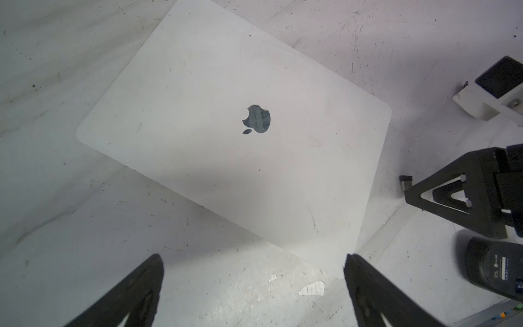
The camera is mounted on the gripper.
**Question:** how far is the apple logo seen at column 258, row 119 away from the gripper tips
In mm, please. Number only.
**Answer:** 148

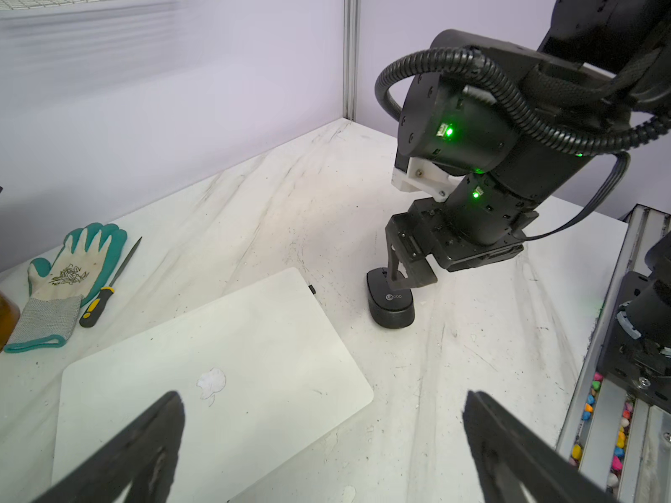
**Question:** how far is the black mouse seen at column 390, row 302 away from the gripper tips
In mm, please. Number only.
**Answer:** 284

